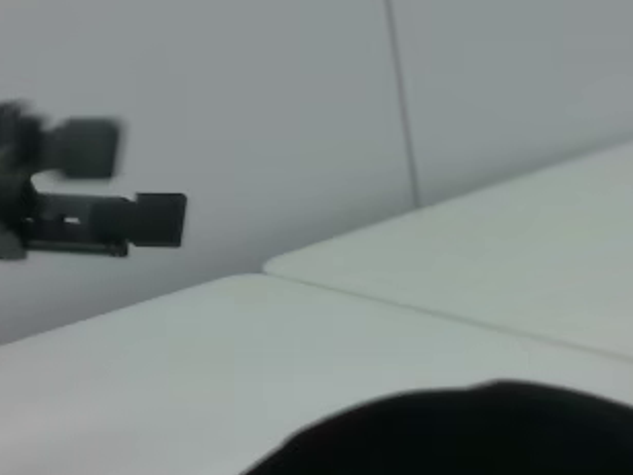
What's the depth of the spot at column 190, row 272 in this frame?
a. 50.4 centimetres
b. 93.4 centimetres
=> b
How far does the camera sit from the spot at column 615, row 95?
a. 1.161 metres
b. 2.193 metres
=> a
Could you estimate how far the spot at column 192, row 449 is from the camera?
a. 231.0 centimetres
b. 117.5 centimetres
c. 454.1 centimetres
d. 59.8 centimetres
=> d
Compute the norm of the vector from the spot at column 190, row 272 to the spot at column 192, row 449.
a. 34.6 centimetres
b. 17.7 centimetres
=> a
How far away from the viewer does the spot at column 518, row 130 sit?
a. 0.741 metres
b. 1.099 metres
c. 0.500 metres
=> b
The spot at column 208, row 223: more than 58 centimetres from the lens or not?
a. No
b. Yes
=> b
